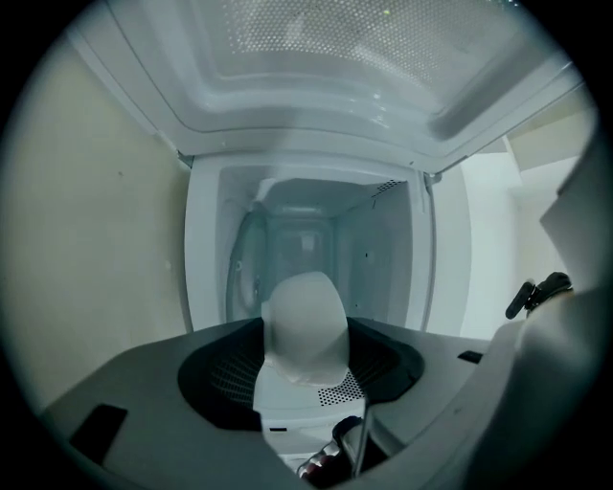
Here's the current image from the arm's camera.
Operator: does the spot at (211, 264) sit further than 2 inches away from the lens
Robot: Yes.
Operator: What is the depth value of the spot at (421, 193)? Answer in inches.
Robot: About 4.7 inches.
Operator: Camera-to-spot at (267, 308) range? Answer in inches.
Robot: About 3.4 inches.
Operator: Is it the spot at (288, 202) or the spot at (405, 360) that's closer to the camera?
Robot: The spot at (405, 360).
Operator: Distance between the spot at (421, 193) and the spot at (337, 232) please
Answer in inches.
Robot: About 9.1 inches.
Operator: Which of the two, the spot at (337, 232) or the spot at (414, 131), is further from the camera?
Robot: The spot at (337, 232).
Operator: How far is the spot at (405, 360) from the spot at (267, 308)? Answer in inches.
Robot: About 3.1 inches.
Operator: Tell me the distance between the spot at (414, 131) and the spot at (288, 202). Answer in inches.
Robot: About 8.9 inches.
